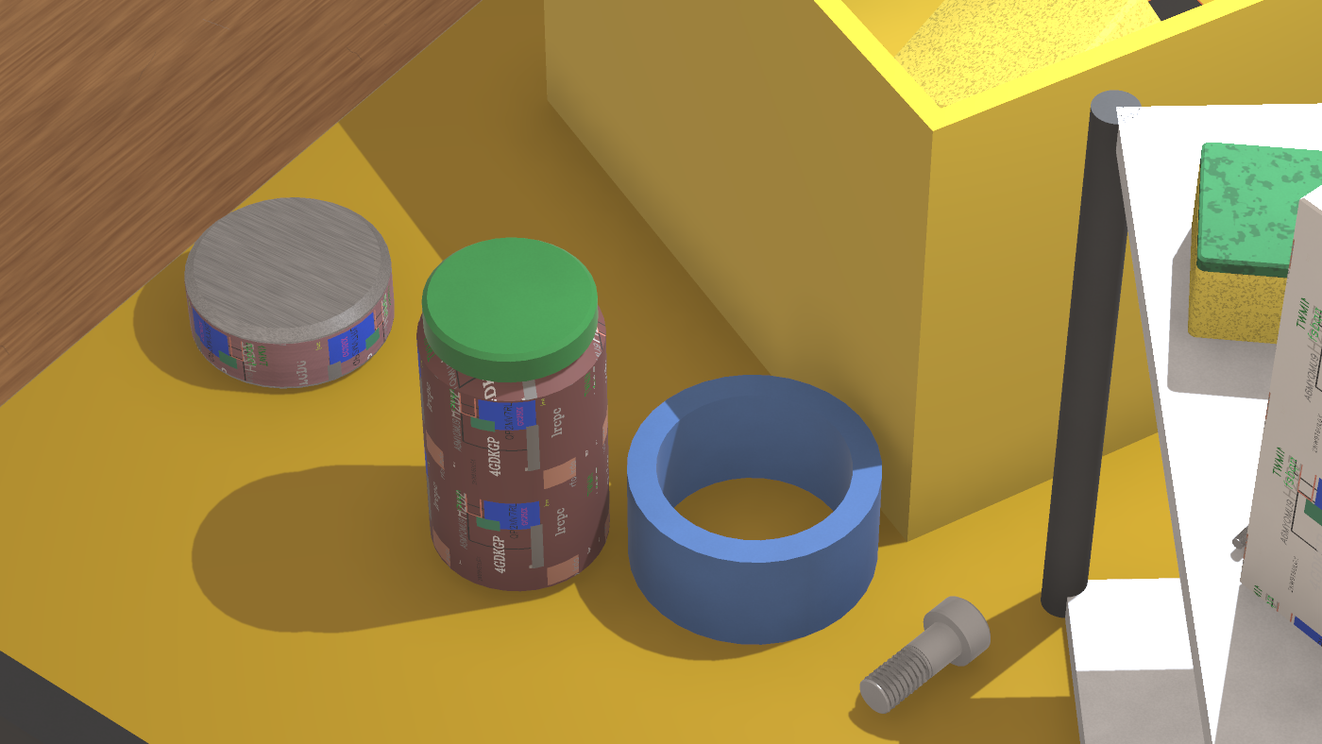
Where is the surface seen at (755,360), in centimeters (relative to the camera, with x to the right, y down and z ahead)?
(3.9, -0.5, 160.9)

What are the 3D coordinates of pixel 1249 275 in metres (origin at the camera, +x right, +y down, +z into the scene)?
(0.186, -0.031, 1.231)

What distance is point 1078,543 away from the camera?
1.480 metres

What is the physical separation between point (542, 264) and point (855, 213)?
0.392 ft

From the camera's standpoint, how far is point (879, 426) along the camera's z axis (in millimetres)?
1521

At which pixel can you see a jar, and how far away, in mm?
[515, 414], 1442 mm

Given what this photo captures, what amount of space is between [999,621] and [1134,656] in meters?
0.058

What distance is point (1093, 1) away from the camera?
5.051 ft

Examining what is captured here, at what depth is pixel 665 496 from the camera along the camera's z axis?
1.537 meters

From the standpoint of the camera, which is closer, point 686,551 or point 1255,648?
point 1255,648

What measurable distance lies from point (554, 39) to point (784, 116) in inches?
8.56

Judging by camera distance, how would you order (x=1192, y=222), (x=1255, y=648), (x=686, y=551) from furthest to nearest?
(x=686, y=551) → (x=1192, y=222) → (x=1255, y=648)

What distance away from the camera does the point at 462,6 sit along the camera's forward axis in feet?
9.904

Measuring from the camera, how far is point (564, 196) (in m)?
1.677

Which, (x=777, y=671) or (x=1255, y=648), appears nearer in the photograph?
(x=1255, y=648)

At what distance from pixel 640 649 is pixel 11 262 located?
1.414 metres

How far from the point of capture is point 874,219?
1.453 meters

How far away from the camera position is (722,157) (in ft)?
5.129
